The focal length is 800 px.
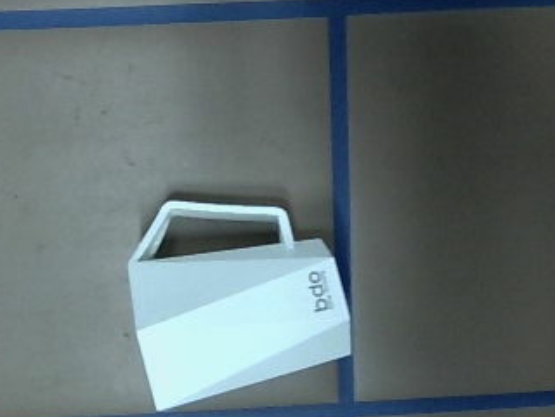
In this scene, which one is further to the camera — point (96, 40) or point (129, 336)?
point (129, 336)

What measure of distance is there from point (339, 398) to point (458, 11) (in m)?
0.24

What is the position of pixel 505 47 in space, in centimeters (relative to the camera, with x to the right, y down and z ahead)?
(12.7, -8.9, 44.8)

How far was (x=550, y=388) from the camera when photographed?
19.47 inches

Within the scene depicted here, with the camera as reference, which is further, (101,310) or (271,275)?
(101,310)

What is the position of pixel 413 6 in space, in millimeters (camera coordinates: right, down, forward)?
(75, -111, 440)

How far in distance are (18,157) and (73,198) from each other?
3.8 centimetres

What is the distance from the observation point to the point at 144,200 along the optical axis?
452 mm

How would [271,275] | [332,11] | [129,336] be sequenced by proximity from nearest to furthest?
[271,275] → [332,11] → [129,336]

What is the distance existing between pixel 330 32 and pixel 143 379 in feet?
0.75

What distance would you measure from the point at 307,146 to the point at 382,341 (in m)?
0.13

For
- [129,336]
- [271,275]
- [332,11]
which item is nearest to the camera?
[271,275]

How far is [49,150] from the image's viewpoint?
44.3cm

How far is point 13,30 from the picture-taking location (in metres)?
0.43

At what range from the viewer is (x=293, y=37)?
439 mm

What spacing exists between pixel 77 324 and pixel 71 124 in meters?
0.12

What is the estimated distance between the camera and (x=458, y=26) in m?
0.44

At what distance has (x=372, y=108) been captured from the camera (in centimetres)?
45.0

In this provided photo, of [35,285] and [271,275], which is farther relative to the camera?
[35,285]

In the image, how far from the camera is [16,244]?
0.45m

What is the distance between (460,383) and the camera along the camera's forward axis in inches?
19.29

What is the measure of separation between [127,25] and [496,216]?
23.6 centimetres

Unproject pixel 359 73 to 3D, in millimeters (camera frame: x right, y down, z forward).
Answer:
(46, -75, 446)
